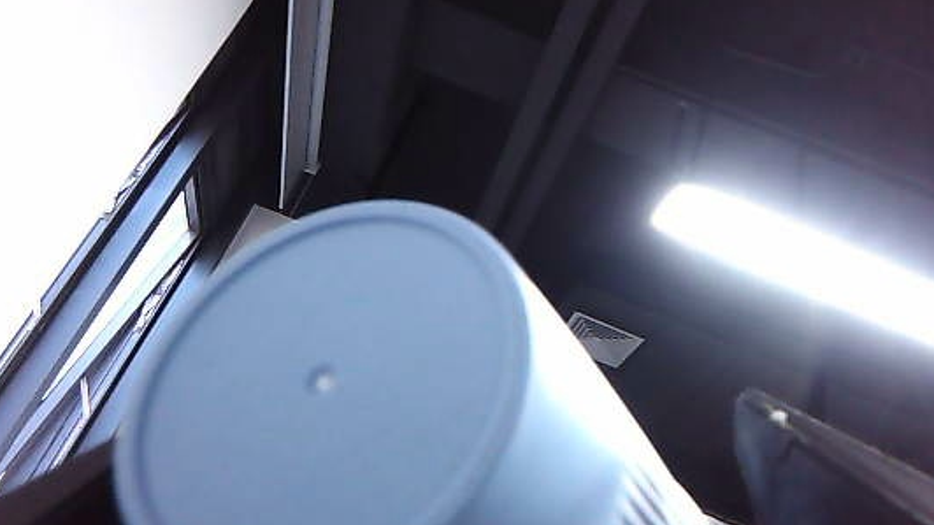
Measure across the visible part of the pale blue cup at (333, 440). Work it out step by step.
Actual span ≈ 6.7 cm
Edge pixels: (116, 440), (646, 440)
Span in the image = 646 - 116 = 530 px
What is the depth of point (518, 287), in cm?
9.0
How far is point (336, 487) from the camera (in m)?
0.082
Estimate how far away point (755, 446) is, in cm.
11.4
